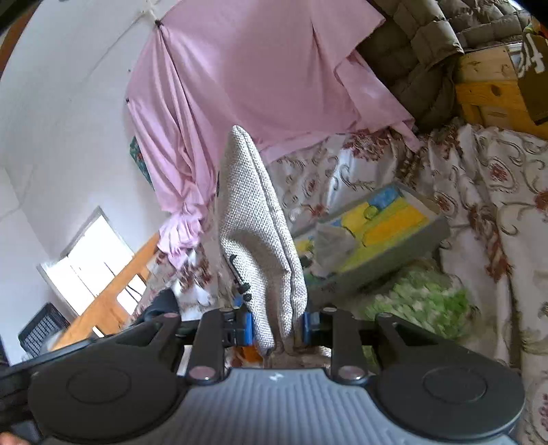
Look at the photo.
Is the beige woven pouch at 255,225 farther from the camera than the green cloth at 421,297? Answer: No
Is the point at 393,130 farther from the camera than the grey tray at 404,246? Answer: Yes
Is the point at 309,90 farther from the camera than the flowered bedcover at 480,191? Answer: Yes
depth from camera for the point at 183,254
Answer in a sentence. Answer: The point at 183,254 has a depth from the camera of 81.3cm.
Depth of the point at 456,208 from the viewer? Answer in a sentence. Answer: The point at 456,208 appears at a camera distance of 36.5cm.
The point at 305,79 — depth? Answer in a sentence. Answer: The point at 305,79 is at a depth of 88.0cm.
